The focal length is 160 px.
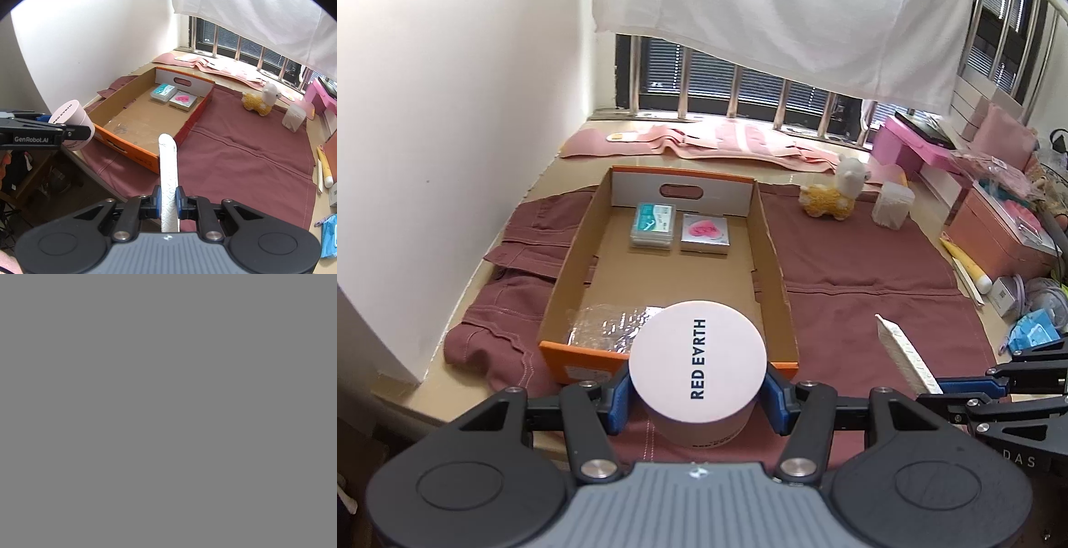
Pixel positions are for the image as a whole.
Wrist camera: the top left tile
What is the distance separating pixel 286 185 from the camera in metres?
0.304

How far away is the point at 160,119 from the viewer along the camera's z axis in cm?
43.8

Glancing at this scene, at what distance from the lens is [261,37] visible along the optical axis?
484 mm

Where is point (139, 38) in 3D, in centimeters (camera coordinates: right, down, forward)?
(-13.3, -52.0, 57.1)

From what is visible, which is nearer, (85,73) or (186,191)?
(186,191)

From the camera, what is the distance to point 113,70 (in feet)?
1.811

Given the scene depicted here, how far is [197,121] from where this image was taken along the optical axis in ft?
1.396

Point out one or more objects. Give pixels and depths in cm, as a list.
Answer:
- slim white tube (168, 166): 15.5 cm

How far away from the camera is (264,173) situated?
1.076 ft

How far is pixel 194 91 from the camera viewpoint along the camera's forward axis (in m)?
0.499

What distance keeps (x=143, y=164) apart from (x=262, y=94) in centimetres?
41.0

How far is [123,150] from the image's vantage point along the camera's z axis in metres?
0.336

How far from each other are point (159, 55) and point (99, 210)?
0.880 m

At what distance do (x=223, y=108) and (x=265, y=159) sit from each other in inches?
8.12

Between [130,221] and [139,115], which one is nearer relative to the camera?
[130,221]

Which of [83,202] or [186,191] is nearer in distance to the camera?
[186,191]

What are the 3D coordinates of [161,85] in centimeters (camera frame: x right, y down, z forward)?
(-2.4, -22.7, 49.9)

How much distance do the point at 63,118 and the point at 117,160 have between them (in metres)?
0.206
